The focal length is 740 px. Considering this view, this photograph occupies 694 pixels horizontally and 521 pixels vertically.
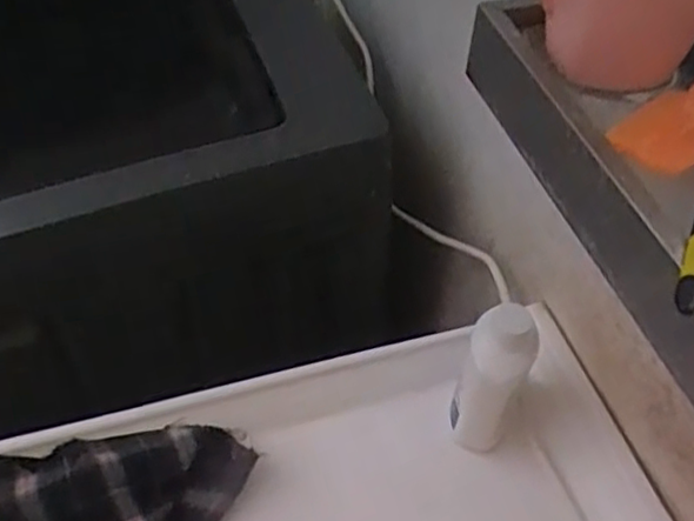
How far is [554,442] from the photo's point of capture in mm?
573

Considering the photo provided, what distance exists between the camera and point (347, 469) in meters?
0.58

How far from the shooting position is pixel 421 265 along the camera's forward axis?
0.86m

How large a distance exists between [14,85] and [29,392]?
0.968 ft

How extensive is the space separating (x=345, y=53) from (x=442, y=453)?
31.01 inches

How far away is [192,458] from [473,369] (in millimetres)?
216

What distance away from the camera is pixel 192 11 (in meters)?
0.92

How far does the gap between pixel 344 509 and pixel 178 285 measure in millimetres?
303

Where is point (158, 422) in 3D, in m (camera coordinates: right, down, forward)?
(-0.144, 0.124, 0.572)

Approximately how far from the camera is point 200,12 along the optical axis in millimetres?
948

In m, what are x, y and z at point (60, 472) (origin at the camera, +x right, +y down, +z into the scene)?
(-0.201, 0.149, 0.529)

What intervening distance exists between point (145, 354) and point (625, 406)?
475 mm

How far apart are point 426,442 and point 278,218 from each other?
0.28m

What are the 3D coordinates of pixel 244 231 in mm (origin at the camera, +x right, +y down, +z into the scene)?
(-103, -30, 749)

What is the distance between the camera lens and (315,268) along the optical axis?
0.83m

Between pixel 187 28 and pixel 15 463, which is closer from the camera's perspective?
pixel 15 463

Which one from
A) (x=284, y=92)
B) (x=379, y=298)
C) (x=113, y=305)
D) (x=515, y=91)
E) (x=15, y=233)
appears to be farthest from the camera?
(x=284, y=92)

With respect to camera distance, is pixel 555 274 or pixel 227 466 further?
pixel 555 274

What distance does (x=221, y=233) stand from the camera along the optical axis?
2.414ft

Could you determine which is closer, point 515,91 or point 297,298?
point 515,91

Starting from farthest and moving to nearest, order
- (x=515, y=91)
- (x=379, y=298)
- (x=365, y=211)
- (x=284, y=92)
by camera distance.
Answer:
(x=284, y=92), (x=379, y=298), (x=365, y=211), (x=515, y=91)

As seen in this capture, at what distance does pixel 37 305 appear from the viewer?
66.1 centimetres

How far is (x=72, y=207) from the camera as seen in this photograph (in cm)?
63.8
